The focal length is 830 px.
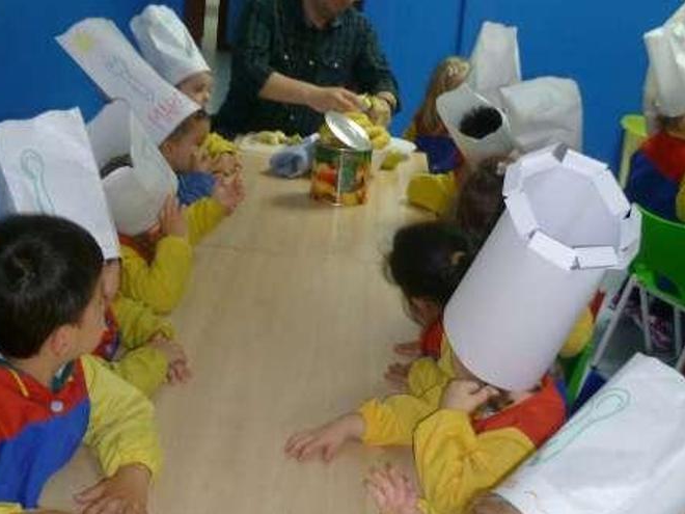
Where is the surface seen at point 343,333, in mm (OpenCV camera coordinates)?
(1, 106, 1137)

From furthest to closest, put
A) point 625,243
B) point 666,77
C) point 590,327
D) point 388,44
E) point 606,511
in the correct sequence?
point 388,44 → point 666,77 → point 590,327 → point 625,243 → point 606,511

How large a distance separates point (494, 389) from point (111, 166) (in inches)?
24.4

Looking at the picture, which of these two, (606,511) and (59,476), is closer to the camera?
(606,511)

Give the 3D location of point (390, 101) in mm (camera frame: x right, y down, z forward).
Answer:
(119, -385, 2053)

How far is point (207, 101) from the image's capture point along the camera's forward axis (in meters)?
1.63

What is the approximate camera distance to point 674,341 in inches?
94.2

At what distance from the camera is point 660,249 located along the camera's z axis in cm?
193

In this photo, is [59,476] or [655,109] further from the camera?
[655,109]

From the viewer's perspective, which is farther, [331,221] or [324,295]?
[331,221]

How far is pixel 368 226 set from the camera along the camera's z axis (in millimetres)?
1531

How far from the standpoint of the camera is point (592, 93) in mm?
3302

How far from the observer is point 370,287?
1.29 metres

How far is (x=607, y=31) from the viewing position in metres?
3.21

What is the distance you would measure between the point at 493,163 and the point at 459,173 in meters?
0.24

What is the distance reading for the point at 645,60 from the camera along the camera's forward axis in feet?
10.7

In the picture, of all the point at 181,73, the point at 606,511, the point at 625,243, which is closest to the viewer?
the point at 606,511

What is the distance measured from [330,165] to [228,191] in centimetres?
20

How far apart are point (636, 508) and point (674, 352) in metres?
1.85

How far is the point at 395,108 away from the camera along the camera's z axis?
212cm

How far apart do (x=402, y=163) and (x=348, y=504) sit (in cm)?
117

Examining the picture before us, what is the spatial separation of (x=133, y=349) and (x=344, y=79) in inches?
49.0

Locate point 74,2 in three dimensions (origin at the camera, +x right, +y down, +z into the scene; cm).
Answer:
(-59, -56, 181)
